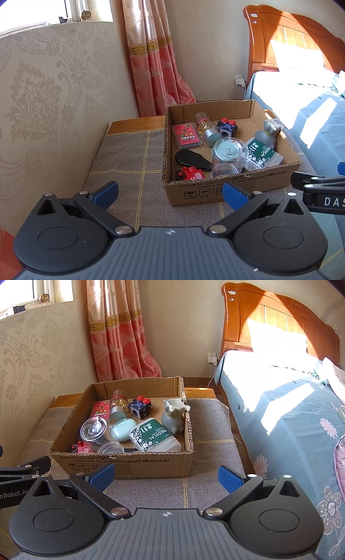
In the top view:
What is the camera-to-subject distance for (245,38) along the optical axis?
1.112 meters

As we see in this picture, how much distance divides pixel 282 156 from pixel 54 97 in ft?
1.554

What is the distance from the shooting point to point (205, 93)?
1.490 m

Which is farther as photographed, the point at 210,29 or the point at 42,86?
the point at 210,29

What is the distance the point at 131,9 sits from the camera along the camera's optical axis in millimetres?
564

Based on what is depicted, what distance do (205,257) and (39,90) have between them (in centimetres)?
33.0

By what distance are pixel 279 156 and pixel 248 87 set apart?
119.5 centimetres

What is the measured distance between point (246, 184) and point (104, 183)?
0.289 meters

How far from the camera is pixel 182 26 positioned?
3.520 feet

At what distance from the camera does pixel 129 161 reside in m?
0.381

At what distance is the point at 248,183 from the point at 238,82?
1.435 m

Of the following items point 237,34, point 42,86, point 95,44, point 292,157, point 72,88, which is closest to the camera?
point 42,86

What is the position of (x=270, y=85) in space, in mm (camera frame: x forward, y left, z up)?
(942, -725, 429)

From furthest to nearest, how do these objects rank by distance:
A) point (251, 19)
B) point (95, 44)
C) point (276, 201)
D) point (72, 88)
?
point (251, 19) > point (95, 44) > point (72, 88) > point (276, 201)

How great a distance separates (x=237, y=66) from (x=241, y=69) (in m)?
0.056

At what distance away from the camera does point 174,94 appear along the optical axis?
44.82 inches

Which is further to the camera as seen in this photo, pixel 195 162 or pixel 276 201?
pixel 195 162

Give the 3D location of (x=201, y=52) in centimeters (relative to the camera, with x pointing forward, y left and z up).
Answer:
(123.0, -26.8, 81.8)

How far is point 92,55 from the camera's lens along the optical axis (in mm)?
408

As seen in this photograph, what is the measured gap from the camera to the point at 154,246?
0.166 feet

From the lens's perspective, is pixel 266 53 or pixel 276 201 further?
pixel 266 53

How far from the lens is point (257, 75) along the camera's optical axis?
3.572ft

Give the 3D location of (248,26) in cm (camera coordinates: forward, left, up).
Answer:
(102.4, -70.0, 107.1)
